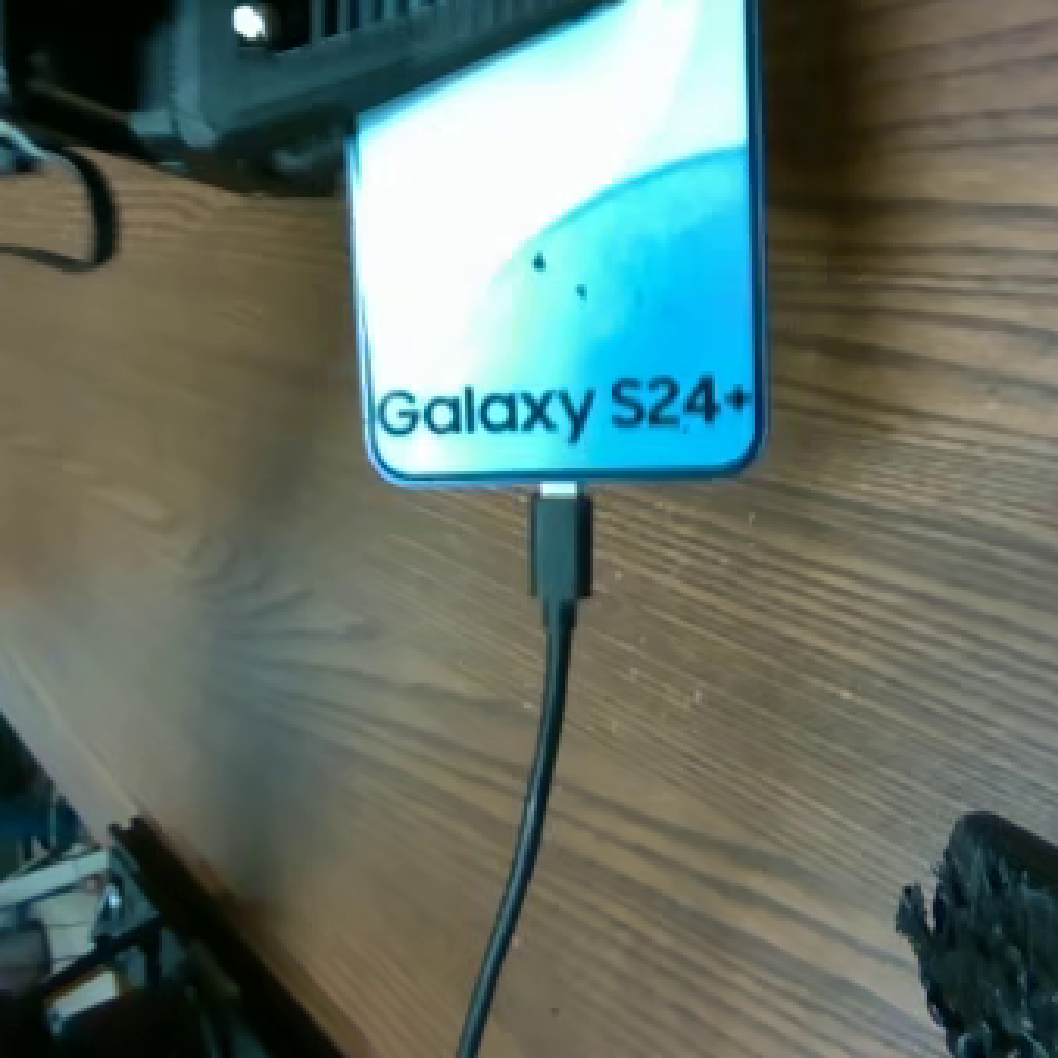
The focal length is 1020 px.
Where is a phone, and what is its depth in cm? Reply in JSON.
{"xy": [557, 179], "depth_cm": 17.7}
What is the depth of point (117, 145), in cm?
19.3
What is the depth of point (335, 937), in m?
0.431
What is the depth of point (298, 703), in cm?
43.2
